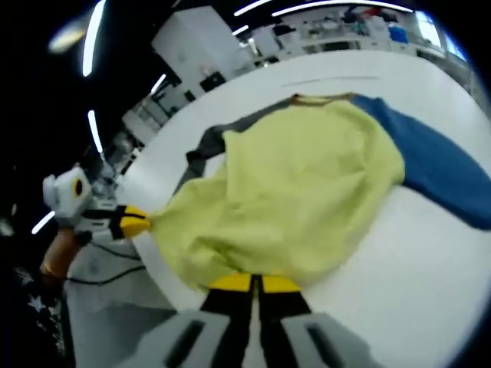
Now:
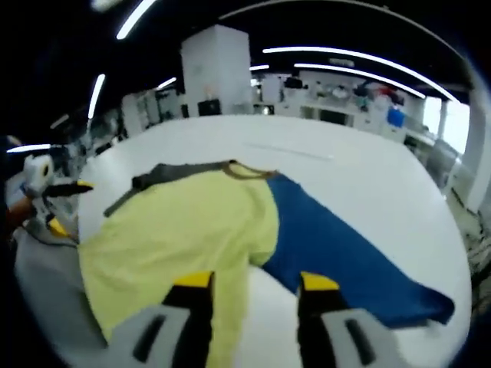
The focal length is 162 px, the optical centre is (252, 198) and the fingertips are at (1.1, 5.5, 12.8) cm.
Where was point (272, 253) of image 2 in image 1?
[404, 167]
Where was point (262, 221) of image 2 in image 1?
[375, 137]
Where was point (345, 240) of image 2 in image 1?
[444, 144]
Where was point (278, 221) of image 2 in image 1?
[389, 135]
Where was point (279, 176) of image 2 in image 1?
[356, 96]
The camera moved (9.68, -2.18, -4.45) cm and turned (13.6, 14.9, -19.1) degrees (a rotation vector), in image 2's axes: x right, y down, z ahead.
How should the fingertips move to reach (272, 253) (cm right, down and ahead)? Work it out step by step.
Same point in image 1: (404, 167)
Lens distortion: too large to triangulate
Depth by eye ≈ 18.9 cm
Right of the camera ≈ 2.5 cm
Down from the camera ≈ 6.8 cm
From the fingertips = (right, down, depth) - fingertips = (2.5, 6.8, 18.9) - (1.1, 5.5, 12.8) = (1.4, 1.3, 6.1) cm
Between the fingers? no
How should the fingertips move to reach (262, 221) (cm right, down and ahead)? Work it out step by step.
Same point in image 1: (375, 137)
Lens distortion: too large to triangulate
Depth by eye ≈ 22.9 cm
Right of the camera ≈ 1.5 cm
Down from the camera ≈ 3.4 cm
From the fingertips = (right, down, depth) - fingertips = (1.5, 3.4, 22.9) - (1.1, 5.5, 12.8) = (0.4, -2.1, 10.1) cm
Between the fingers? no
